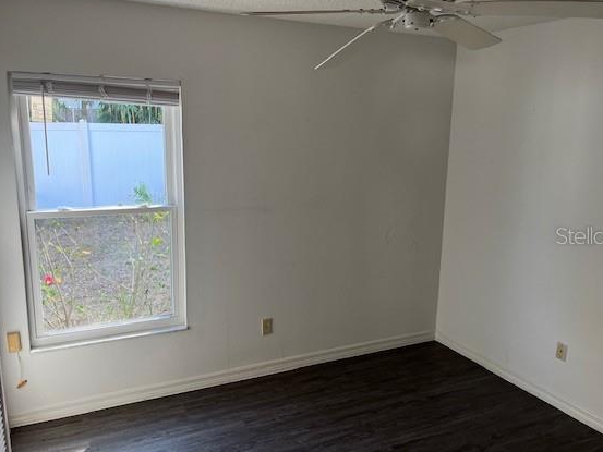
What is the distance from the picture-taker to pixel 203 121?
2.93m

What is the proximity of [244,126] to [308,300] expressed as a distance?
1245mm

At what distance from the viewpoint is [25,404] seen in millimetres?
2769

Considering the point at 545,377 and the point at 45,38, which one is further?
the point at 545,377

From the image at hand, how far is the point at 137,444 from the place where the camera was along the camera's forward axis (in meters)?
2.63

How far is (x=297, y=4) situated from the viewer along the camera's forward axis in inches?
100.0

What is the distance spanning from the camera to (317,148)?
3.28 m

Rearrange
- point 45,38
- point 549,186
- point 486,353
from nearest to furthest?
point 45,38 → point 549,186 → point 486,353

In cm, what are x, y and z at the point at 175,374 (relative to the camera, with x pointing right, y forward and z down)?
(-79, 313, 93)

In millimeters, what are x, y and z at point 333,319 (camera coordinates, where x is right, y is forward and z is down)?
(226, 3571, 671)

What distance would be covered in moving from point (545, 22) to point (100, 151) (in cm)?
266

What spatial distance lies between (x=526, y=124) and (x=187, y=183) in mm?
2113

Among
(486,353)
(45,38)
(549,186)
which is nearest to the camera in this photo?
(45,38)

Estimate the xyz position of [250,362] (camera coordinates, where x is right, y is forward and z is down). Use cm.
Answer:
(-34, 334, 91)

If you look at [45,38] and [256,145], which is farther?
[256,145]

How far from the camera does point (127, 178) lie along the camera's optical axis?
2.89m

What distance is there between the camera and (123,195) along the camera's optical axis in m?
2.90

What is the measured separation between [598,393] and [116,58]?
3.25 m

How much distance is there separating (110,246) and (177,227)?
1.28 feet

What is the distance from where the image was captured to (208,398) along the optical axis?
3100mm

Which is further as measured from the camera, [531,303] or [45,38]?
[531,303]

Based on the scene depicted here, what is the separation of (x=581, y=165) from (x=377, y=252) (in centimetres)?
142

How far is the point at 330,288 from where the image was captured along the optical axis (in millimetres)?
3507
